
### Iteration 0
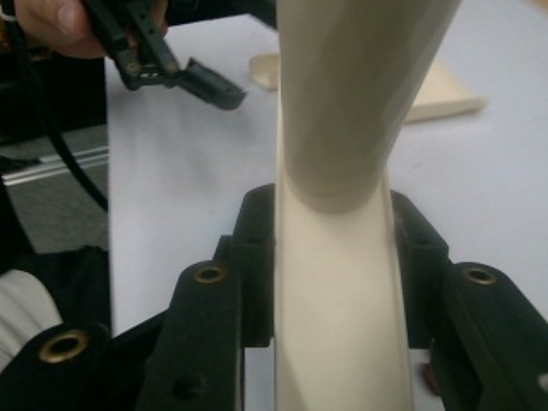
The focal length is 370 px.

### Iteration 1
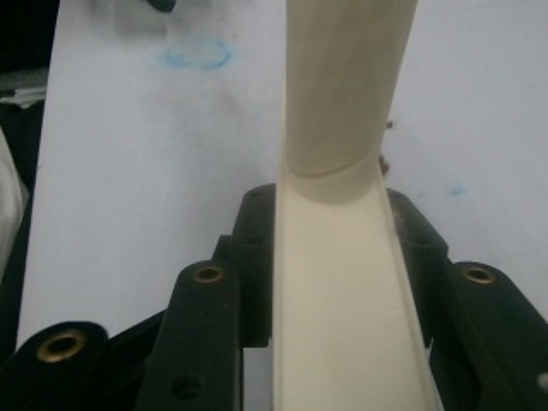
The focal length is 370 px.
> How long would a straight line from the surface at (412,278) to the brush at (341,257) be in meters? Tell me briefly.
roughly 0.016 m
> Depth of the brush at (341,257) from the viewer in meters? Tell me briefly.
0.081 m or so.
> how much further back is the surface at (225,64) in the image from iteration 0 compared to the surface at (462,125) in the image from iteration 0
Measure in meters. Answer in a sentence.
The gap is 0.078 m.
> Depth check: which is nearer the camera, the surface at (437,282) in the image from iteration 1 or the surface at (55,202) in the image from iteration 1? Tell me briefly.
the surface at (437,282) in the image from iteration 1
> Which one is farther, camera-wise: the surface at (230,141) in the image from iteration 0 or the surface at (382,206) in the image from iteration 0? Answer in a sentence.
I think the surface at (230,141) in the image from iteration 0.
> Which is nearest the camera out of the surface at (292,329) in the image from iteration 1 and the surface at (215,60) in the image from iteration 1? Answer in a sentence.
The surface at (292,329) in the image from iteration 1 is closest.
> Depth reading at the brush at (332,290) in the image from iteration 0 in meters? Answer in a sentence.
I'd say 0.080 m.
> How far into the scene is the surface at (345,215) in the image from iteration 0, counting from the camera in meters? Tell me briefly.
Maybe 0.092 m.
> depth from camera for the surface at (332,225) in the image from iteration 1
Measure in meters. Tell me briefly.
Maybe 0.087 m.
